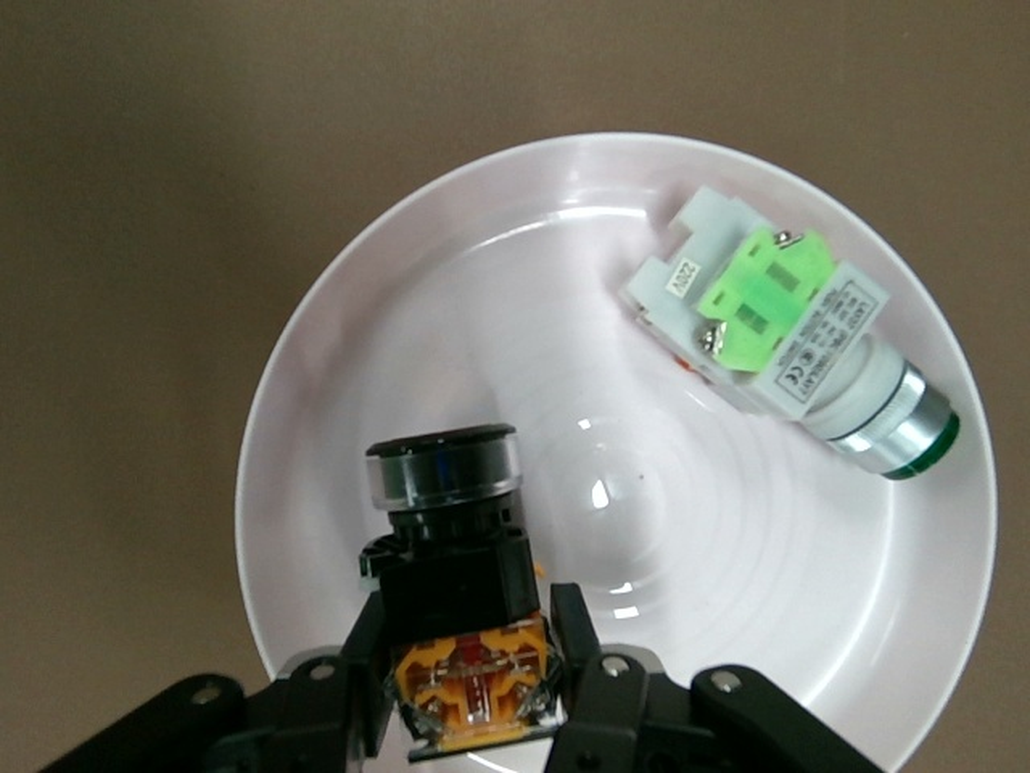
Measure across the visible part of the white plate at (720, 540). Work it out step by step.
Real span ≈ 19.5 cm
Opposite edges: (264, 372), (994, 486)
Apparent span = √((994 - 264)² + (486 - 372)²) = 739 px
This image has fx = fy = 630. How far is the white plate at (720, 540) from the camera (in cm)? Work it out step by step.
Depth = focal length · real span / apparent span = 630 · 19.5 / 739 = 16.6 cm
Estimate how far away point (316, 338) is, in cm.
15.8
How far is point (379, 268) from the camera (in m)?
0.159
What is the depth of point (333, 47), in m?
0.165
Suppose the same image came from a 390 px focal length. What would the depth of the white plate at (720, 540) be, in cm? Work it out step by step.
Depth = focal length · real span / apparent span = 390 · 19.5 / 739 = 10.3 cm
